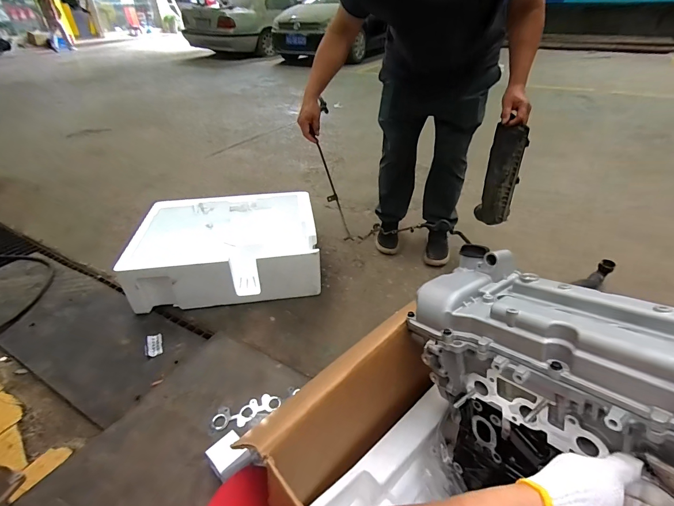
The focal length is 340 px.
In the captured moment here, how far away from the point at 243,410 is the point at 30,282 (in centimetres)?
117.9

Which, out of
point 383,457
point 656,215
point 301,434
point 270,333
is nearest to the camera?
point 301,434

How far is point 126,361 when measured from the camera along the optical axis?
1.12 metres

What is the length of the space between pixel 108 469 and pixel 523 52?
162.8 cm

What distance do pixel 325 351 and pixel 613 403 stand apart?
88.7 cm

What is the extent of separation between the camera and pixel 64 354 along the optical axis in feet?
3.87

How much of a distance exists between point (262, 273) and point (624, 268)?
5.246 ft

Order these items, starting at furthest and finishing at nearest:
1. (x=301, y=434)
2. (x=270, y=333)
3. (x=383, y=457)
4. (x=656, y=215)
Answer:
(x=656, y=215) → (x=270, y=333) → (x=383, y=457) → (x=301, y=434)

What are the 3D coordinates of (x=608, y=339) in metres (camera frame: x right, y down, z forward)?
(0.310, 0.099, 0.386)

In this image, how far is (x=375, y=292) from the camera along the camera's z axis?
4.533ft

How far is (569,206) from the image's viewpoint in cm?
193.5

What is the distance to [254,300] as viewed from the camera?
1.31 m

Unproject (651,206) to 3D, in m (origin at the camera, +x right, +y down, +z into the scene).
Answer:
(1.764, -0.263, 1.895)

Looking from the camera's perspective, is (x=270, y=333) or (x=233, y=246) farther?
(x=233, y=246)

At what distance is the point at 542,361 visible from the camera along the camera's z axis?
448 mm

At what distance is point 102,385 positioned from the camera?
105.4cm

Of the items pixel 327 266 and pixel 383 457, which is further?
pixel 327 266

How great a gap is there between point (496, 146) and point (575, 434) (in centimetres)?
94.0

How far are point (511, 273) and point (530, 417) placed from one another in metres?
0.23

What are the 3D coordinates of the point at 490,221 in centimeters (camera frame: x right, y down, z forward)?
(58.0, -11.9, 127.9)

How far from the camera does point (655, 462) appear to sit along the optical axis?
0.35m

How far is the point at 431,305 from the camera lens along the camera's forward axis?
55.7 centimetres

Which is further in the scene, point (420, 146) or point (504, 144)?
point (420, 146)
